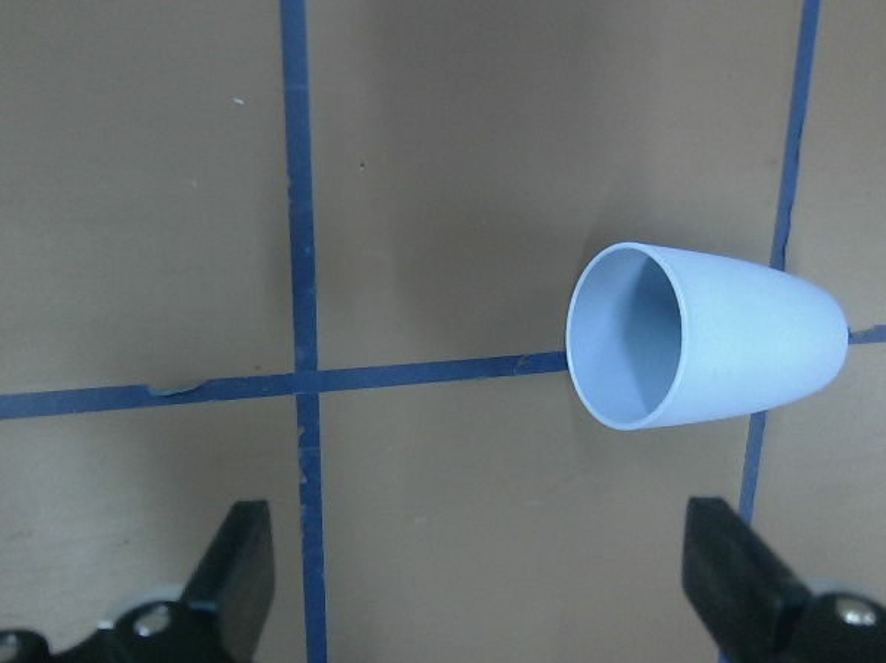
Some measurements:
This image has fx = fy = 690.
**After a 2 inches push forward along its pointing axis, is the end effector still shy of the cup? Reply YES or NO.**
YES.

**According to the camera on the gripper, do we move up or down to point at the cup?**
Up.

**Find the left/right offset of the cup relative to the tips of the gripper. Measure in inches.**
Right by 3.2 inches.

